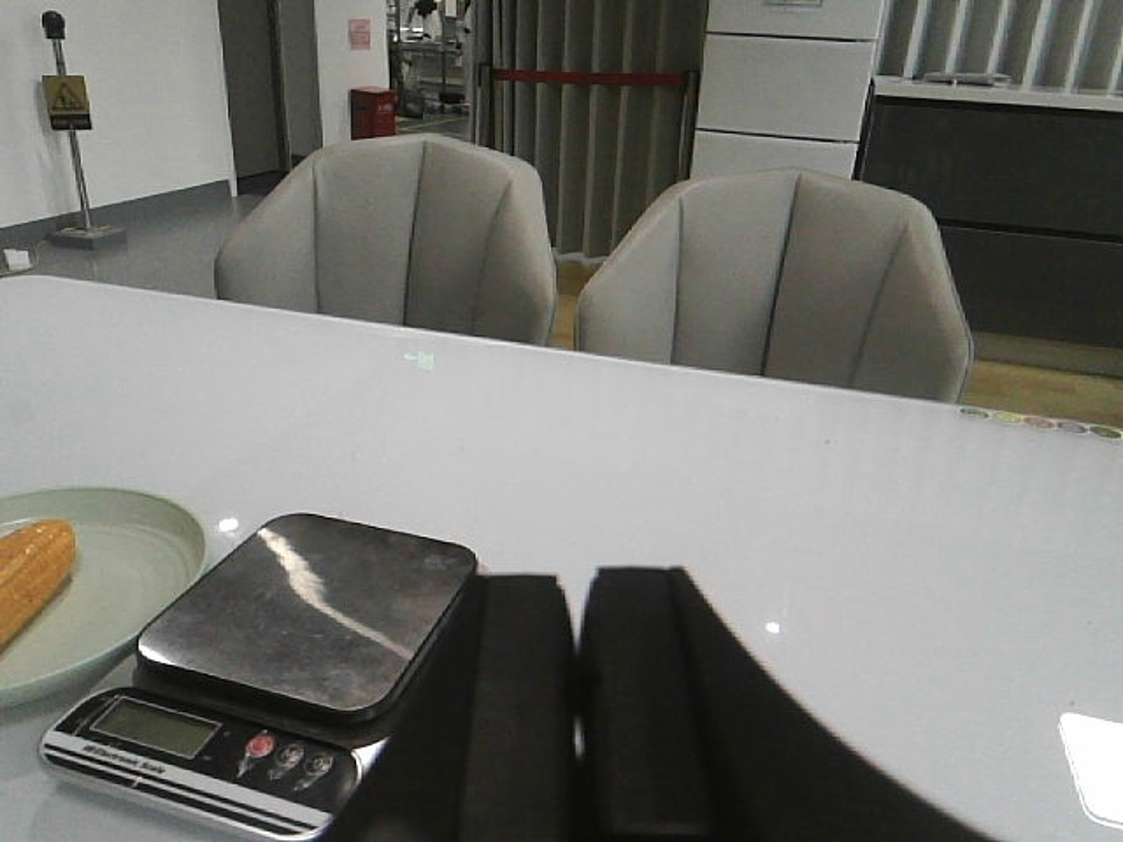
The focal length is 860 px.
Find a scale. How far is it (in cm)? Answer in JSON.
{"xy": [267, 697], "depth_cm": 40.0}
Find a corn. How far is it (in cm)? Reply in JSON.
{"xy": [37, 553], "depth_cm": 48.2}
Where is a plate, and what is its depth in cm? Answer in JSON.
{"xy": [143, 548], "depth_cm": 54.8}
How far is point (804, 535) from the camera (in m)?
0.61
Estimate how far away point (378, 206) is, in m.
1.26
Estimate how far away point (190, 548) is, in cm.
53.7
